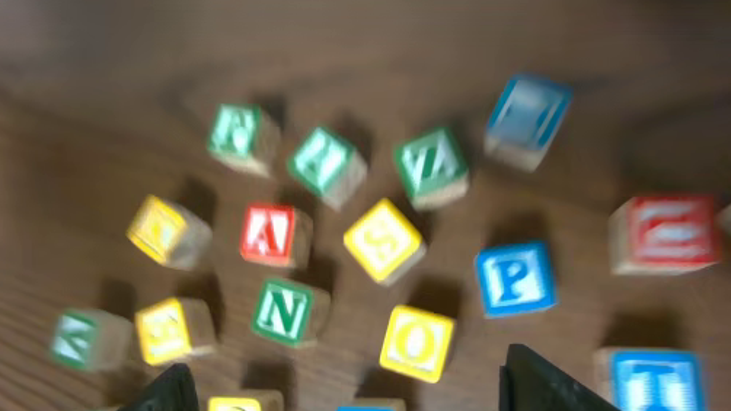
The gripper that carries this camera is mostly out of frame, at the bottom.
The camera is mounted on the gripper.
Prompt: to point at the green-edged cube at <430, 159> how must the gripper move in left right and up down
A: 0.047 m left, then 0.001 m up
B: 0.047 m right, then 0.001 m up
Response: B

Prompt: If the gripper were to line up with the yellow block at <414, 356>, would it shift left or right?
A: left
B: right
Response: B

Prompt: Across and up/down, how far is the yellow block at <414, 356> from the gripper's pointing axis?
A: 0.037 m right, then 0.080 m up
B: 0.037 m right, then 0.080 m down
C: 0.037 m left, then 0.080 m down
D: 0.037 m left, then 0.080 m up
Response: B

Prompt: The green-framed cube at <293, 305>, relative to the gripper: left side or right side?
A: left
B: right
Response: A

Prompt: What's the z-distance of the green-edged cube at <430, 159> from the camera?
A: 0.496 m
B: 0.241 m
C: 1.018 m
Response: B

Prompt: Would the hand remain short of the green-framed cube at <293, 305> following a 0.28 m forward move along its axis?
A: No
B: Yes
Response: A

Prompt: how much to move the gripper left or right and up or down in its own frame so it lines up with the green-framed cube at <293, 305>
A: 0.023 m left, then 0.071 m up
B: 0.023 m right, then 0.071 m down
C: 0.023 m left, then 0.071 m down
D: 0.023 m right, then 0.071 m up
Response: C

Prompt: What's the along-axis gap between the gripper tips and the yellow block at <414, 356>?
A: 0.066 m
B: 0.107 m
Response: B

